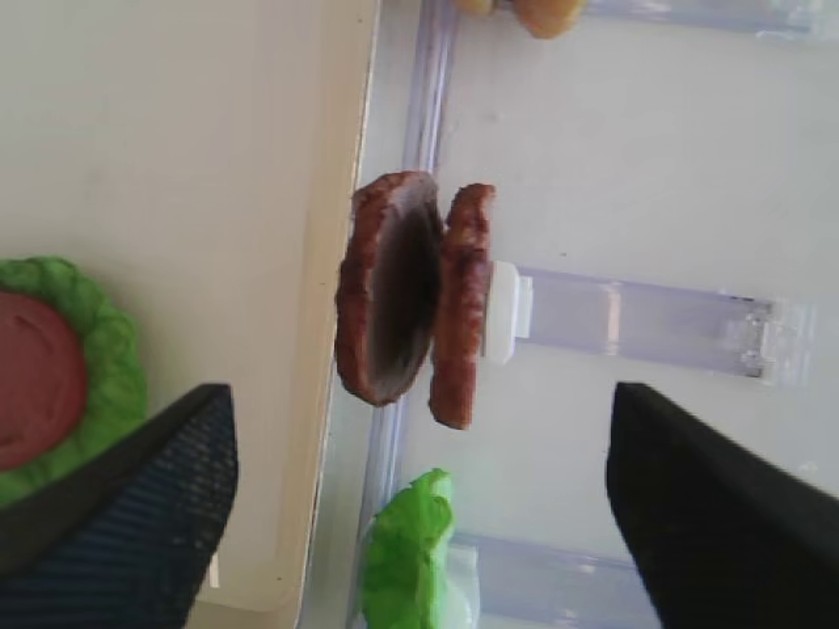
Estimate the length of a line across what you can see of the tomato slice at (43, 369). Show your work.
Real size ≈ 6.4 cm
Opposite edges: (43, 304), (43, 451)
Size in pixels = 451 − 304 = 147 px
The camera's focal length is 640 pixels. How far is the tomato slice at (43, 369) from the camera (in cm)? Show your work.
Depth = focal length × real size ÷ size in pixels = 640 × 6.4 ÷ 147 = 27.9 cm
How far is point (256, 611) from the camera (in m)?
0.30
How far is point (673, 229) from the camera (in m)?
0.28
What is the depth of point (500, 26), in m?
0.28
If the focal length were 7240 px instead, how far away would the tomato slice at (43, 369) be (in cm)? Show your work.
Depth = focal length × real size ÷ size in pixels = 7240 × 6.4 ÷ 147 = 315.2 cm
